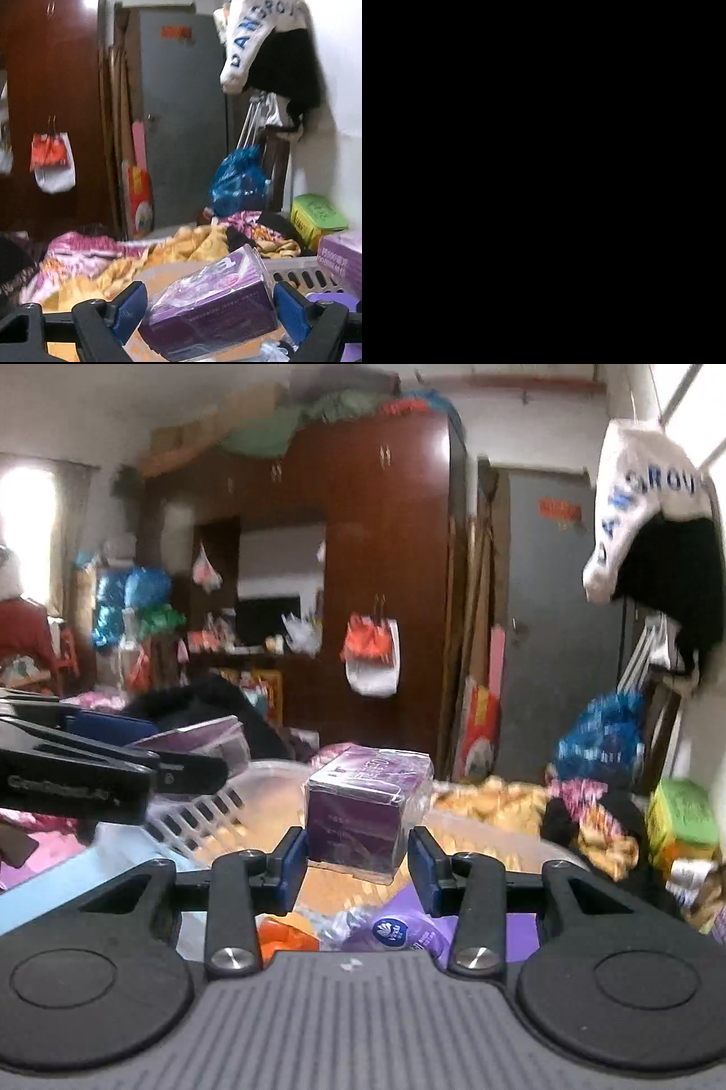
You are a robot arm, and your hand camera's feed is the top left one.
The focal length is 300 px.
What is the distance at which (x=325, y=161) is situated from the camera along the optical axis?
4.020ft

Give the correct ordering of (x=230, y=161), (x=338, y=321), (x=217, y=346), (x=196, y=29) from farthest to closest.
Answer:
(x=196, y=29), (x=230, y=161), (x=217, y=346), (x=338, y=321)

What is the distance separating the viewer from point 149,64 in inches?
94.08

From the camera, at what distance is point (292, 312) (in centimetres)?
10.4

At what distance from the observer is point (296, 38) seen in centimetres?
117.0

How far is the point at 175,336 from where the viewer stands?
12.8 cm

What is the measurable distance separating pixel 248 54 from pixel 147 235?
1826 mm

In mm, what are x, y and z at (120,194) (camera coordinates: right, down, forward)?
(-505, 104, 2437)

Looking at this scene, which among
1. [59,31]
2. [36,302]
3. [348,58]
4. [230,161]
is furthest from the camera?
[59,31]

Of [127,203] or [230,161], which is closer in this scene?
[230,161]

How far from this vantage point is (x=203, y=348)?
12.9 centimetres

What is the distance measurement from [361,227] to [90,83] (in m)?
1.976

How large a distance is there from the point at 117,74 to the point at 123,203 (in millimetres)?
1114

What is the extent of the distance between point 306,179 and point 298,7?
2.921 feet

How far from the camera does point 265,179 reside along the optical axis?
62.84 inches

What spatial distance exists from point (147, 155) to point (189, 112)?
0.524m

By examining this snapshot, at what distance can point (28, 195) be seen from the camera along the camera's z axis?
7.093 feet

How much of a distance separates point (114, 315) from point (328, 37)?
1.355 meters

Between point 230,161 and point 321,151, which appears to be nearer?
point 321,151

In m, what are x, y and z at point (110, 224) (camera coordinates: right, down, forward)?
(-0.567, 0.335, 2.323)

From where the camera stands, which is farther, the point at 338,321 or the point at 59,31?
the point at 59,31

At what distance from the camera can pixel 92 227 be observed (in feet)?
7.348

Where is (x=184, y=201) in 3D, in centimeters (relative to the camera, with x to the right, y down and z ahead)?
(3.0, 18.0, 265.9)
